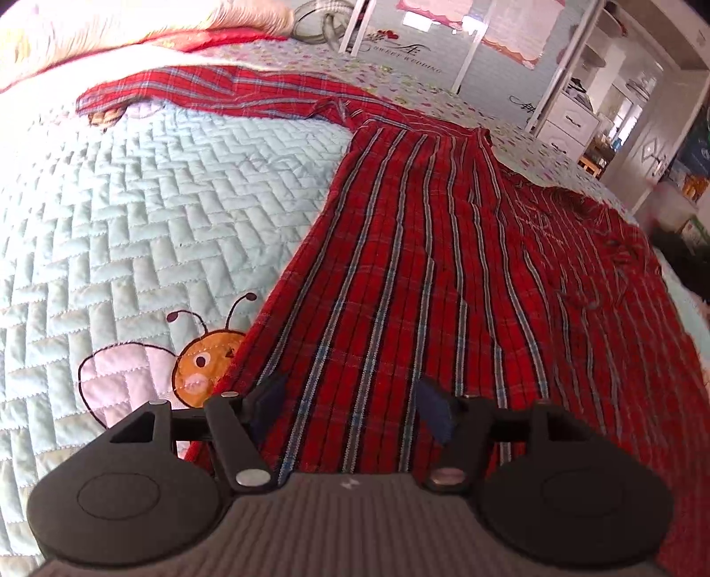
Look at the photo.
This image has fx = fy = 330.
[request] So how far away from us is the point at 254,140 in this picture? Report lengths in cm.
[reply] Somewhere near 29 centimeters.
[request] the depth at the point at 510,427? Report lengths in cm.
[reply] Roughly 8 centimeters from the viewpoint.
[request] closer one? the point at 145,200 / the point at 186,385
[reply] The point at 186,385 is in front.
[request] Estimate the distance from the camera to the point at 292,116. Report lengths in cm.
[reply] 35 centimeters from the camera.
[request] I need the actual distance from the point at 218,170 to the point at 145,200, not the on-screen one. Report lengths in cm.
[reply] The distance is about 7 centimeters.
